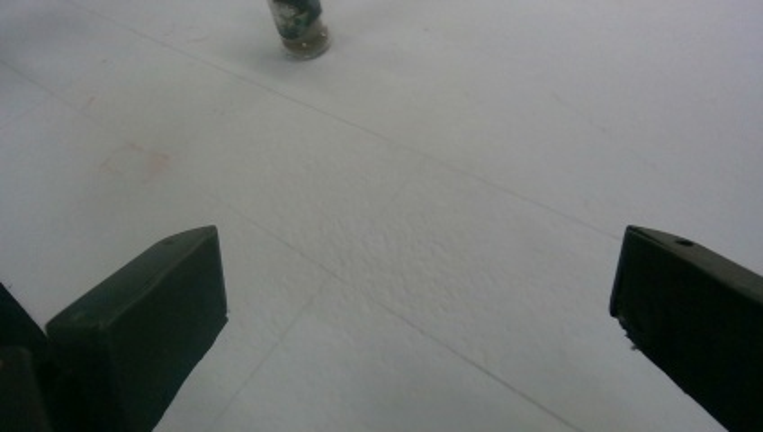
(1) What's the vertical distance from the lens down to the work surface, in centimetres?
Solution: 18
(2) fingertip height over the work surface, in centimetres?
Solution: 8
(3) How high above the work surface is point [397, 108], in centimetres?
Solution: 0
